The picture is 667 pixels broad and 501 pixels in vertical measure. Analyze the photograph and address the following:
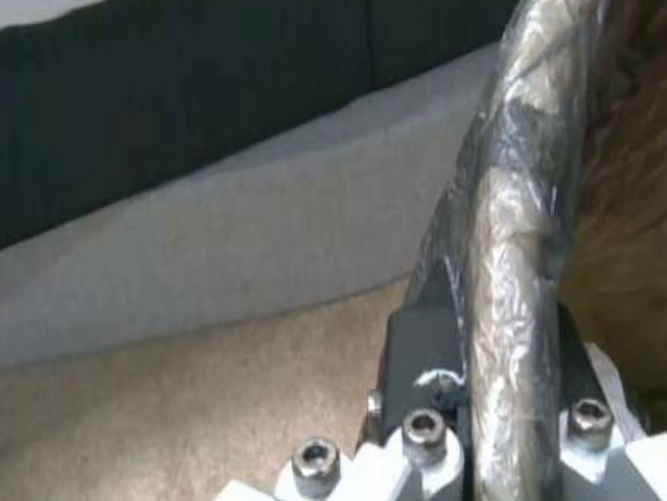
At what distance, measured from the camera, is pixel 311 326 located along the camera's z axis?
1.863 feet

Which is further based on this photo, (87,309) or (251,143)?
(87,309)

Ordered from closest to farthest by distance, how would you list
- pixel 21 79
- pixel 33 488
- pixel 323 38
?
pixel 21 79 → pixel 323 38 → pixel 33 488

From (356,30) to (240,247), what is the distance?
18.9cm

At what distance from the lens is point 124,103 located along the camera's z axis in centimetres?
40.8

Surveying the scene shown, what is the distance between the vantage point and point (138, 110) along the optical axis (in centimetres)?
41.4

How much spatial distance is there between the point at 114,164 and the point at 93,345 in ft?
0.686

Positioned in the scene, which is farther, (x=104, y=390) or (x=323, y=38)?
(x=104, y=390)

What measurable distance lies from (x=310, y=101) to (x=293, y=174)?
0.053 metres

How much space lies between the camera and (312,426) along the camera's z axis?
0.509 meters

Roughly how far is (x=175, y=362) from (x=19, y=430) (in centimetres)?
15.4

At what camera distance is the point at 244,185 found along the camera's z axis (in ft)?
1.603

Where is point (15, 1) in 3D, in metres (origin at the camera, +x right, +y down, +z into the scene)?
(-0.185, -0.109, 0.341)

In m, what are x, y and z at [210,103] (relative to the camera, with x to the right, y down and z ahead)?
(-0.094, -0.085, 0.434)

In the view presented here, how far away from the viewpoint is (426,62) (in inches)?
19.32

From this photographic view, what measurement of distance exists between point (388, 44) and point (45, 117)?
0.264 meters

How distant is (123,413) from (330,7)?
0.356m

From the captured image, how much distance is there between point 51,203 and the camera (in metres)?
0.430

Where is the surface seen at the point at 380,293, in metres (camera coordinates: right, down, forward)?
(0.053, 0.036, 0.578)

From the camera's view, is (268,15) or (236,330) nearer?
(268,15)

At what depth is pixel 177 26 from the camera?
1.283 feet

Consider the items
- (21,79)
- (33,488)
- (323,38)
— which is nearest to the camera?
(21,79)

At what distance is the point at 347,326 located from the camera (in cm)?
56.1
